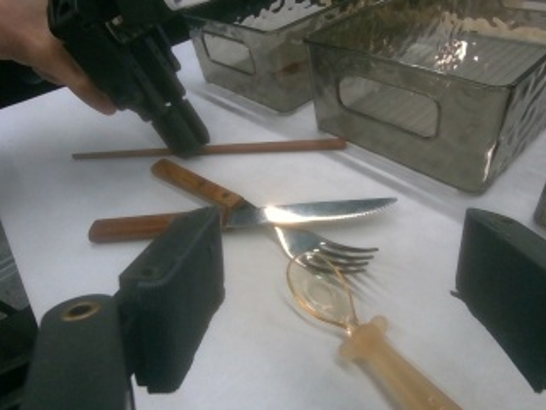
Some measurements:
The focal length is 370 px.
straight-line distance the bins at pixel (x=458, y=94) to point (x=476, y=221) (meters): 0.137
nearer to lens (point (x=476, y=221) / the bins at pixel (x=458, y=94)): point (x=476, y=221)
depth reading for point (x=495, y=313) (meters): 0.082
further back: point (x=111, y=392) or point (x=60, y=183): point (x=60, y=183)
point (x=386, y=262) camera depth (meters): 0.208
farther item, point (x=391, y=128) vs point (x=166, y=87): point (x=166, y=87)
